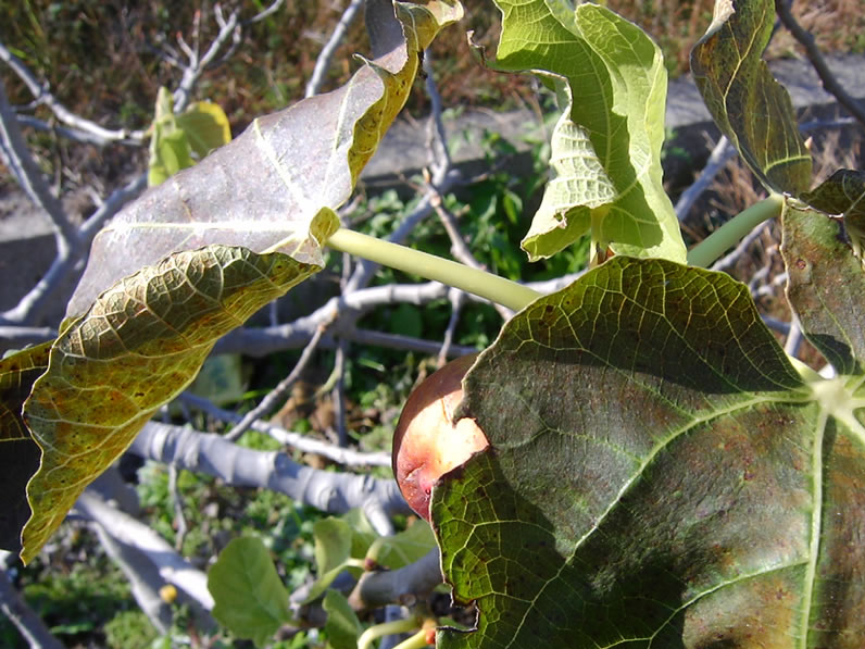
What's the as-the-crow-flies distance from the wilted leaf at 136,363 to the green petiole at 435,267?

7.7 centimetres

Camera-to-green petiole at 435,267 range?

31.5 centimetres

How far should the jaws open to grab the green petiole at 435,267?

0.5 centimetres

